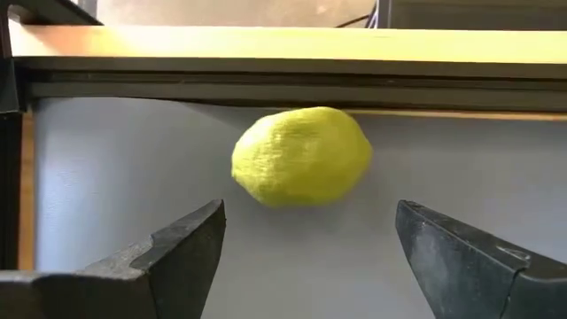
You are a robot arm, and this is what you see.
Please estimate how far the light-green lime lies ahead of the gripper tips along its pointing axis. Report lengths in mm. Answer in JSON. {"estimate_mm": 9}
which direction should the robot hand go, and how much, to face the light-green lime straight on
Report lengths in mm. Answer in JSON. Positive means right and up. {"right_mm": -4, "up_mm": 20}
